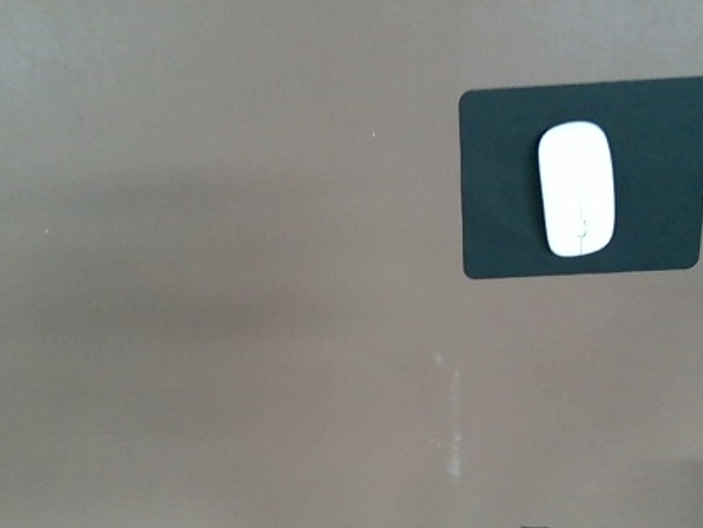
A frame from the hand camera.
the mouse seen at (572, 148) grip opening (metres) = 0.058
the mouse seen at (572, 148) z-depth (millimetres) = 524
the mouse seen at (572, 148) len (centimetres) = 11.1
